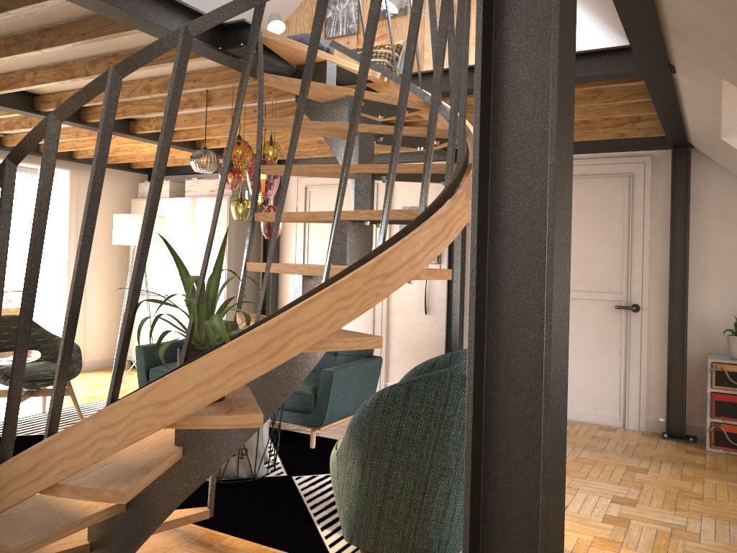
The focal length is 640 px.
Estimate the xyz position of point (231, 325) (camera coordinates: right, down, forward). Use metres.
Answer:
(-0.51, 0.28, 2.37)

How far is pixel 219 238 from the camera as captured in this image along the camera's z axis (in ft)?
22.6

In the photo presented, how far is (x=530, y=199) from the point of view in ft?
3.51

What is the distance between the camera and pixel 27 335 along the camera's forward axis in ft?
6.84

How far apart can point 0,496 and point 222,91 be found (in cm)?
297

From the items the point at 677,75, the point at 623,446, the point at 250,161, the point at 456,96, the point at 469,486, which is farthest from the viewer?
the point at 623,446

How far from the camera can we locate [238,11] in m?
1.98

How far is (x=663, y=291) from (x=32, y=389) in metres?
5.10

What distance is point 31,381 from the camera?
4.70 meters

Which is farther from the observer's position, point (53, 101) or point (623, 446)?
point (623, 446)

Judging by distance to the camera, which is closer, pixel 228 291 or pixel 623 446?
pixel 623 446

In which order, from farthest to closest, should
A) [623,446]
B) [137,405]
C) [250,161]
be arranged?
[623,446] → [250,161] → [137,405]

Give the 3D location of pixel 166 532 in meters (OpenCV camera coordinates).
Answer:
(-0.99, 1.39, 3.13)

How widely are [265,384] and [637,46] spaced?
7.12ft

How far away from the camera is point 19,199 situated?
682cm

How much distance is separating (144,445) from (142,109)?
3023 millimetres

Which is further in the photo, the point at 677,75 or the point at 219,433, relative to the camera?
the point at 677,75

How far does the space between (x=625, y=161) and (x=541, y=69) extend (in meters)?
4.80

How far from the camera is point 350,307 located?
204 centimetres

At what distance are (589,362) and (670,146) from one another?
6.34 feet

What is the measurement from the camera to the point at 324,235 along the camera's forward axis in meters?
6.92

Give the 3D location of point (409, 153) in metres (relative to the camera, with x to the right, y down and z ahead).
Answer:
(0.41, -0.96, 6.37)

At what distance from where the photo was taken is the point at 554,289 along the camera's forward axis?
1001 millimetres
